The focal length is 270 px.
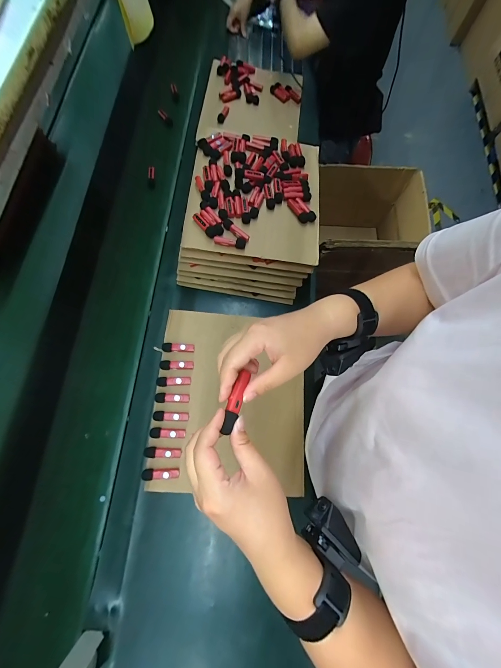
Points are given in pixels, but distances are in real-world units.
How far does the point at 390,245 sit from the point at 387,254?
0.092 feet

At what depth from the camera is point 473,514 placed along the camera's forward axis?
0.549ft

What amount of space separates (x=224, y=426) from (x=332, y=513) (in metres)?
0.14

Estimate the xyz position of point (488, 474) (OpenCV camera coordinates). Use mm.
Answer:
(149, 88, 169)

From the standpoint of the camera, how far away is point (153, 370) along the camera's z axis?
639 millimetres

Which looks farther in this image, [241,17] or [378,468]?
[241,17]

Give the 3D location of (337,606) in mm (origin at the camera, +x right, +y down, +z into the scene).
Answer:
(74, 231, 230)

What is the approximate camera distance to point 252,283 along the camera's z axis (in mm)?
654

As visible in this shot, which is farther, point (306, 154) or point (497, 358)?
point (306, 154)

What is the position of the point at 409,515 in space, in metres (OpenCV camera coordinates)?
(0.117, 0.134, 0.200)

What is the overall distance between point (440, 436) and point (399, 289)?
184mm

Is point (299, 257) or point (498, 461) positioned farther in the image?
point (299, 257)

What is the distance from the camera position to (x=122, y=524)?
51.3 centimetres

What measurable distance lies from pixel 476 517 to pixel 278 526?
13.7 cm

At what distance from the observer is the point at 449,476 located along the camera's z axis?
18.7cm

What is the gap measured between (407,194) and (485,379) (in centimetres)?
108.6

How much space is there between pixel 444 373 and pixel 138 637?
0.68 m

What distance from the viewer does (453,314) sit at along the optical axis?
23.8cm

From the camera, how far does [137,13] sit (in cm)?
44.9

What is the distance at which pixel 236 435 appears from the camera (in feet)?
0.84

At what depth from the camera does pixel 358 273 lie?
1017 millimetres

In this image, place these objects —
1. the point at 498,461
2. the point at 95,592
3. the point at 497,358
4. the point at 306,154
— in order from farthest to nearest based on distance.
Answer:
the point at 306,154
the point at 95,592
the point at 497,358
the point at 498,461

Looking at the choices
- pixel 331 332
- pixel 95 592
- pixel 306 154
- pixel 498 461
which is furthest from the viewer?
pixel 306 154
